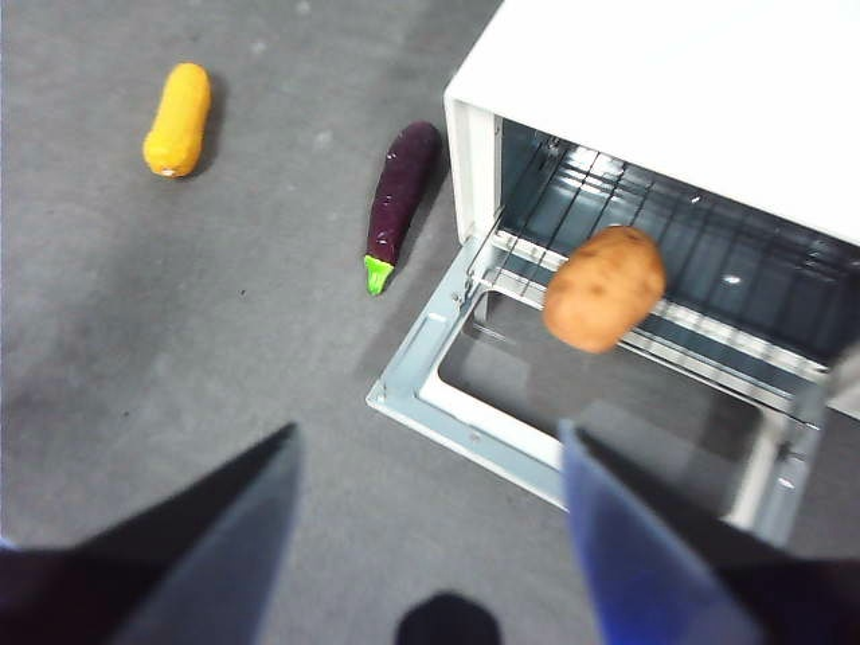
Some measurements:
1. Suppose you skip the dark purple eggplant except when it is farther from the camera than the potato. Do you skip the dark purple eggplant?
no
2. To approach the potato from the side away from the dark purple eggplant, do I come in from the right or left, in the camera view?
right
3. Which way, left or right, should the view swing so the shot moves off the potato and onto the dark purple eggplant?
left
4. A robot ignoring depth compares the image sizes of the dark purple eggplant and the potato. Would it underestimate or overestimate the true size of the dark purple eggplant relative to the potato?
underestimate
